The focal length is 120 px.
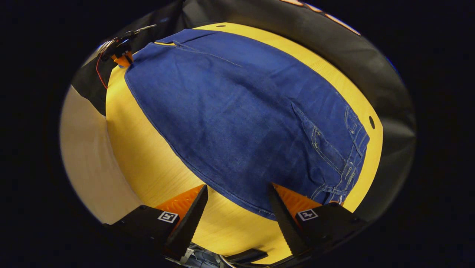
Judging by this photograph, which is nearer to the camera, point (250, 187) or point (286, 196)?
point (286, 196)

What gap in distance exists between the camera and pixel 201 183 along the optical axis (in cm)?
15.5

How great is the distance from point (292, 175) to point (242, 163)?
0.077 meters

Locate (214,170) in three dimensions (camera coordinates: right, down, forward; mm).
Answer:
(-33, 52, 153)

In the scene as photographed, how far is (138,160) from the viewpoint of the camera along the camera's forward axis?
15.6 cm

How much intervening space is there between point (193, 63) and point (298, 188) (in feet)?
1.089

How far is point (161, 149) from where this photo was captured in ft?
0.535

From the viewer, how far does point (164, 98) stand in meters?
0.176

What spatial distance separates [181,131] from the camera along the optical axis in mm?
164

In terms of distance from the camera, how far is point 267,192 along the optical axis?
0.479 ft

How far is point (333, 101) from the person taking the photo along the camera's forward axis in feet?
0.611

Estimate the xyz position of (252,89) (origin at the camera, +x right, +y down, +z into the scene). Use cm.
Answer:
(2.3, -8.9, 18.3)

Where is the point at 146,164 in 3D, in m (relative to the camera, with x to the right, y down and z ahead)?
(-0.157, 0.053, 0.156)

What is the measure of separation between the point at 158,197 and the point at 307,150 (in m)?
0.261

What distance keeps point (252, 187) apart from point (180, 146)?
12.3 centimetres

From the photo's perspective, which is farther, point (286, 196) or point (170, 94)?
point (170, 94)

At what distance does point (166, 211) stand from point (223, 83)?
214 millimetres

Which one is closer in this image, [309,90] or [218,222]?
[218,222]

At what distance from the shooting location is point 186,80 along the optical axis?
18.6 cm

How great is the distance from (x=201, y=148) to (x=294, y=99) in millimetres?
178

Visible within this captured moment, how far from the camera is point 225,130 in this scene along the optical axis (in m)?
0.166
